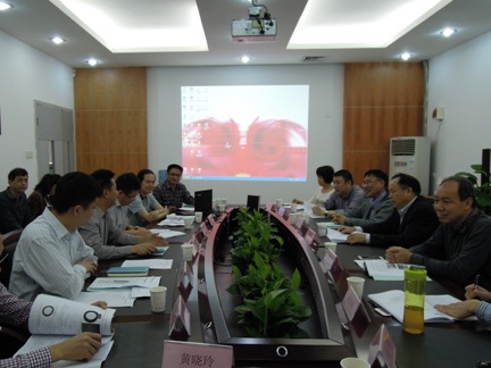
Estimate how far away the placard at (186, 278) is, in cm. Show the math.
Edges: (188, 262), (183, 298)
Real size ≈ 18.5 cm
Size in the image = √((188 − 183)² + (298 − 262)²) = 36 px
Focal length ≈ 410 px
Depth = focal length × real size / size in the image = 410 × 18.5 / 36 = 210.7 cm
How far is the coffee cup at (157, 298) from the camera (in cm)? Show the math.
Edges: (158, 286), (158, 313)
Real size ≈ 11.3 cm
Size in the image = 313 − 286 = 27 px
Depth = focal length × real size / size in the image = 410 × 11.3 / 27 = 171.6 cm
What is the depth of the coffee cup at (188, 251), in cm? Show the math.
Edges: (188, 242), (188, 261)
Real size ≈ 11.6 cm
Size in the image = 261 − 242 = 19 px
Depth = focal length × real size / size in the image = 410 × 11.6 / 19 = 250.3 cm
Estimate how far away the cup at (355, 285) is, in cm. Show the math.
Edges: (359, 276), (359, 297)
Real size ≈ 9.4 cm
Size in the image = 297 − 276 = 21 px
Depth = focal length × real size / size in the image = 410 × 9.4 / 21 = 183.5 cm
